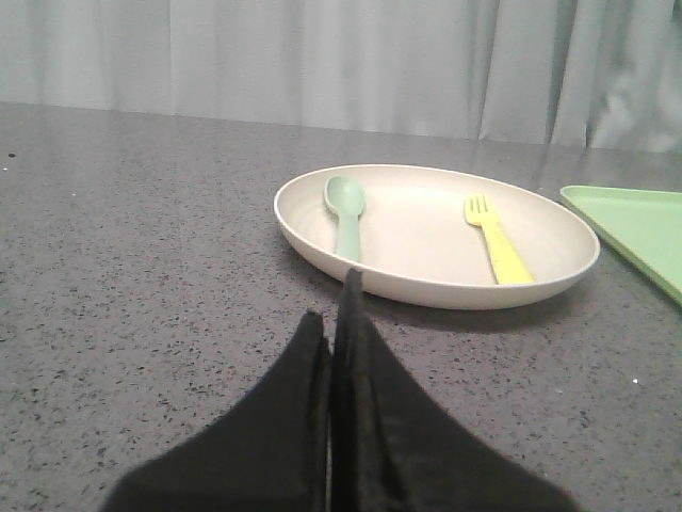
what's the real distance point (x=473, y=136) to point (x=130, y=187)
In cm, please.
50.6
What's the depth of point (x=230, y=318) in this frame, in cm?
28.2
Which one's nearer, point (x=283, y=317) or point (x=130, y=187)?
point (x=283, y=317)
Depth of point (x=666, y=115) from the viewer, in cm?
77.2
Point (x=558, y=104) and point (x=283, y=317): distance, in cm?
63.3
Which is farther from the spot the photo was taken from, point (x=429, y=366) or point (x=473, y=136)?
point (x=473, y=136)
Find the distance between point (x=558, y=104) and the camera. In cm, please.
76.3
